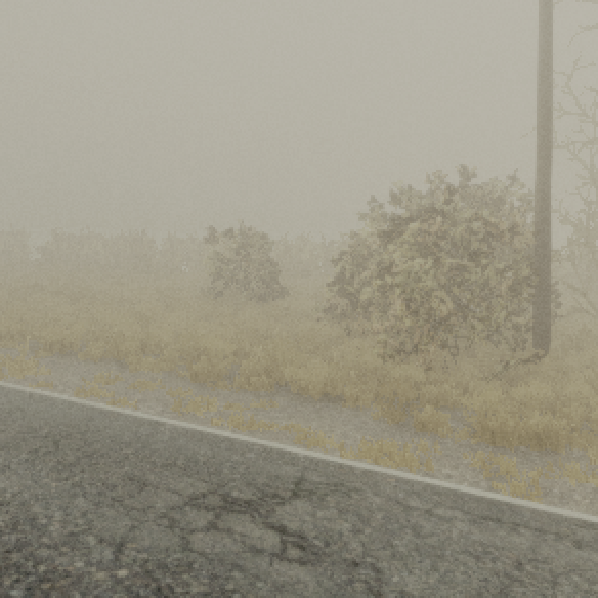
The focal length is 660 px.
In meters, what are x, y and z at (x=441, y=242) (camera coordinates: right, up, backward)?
(2.38, 1.02, -11.43)

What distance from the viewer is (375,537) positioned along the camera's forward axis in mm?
5940

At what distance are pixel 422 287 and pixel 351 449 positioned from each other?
4.03 metres

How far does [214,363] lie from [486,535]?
6.00 m

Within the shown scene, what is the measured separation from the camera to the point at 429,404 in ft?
33.4

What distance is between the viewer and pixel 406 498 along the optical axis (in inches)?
267

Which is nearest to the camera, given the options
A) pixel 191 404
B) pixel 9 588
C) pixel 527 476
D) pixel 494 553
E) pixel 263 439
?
pixel 9 588

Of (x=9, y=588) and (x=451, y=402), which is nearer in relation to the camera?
(x=9, y=588)

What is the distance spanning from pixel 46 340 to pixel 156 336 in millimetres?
2194

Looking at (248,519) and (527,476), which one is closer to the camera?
(248,519)

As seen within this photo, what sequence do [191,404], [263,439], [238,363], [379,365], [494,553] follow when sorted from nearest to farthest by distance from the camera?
[494,553]
[263,439]
[191,404]
[379,365]
[238,363]

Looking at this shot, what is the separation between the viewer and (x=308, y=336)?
41.6 ft

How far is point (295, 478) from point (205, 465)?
99 cm

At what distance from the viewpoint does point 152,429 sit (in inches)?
333

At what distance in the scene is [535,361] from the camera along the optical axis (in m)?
12.0

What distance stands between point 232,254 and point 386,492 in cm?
1193

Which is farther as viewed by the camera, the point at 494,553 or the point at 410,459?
the point at 410,459

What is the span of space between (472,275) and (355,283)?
3154 millimetres

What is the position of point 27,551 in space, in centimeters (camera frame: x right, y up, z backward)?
(-220, -199, -539)

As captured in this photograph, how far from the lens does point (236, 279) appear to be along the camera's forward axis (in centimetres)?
1892

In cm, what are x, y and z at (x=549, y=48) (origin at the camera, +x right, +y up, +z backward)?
(449, 457, -1178)

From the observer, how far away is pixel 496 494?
7047mm

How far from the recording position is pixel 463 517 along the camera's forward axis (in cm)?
645
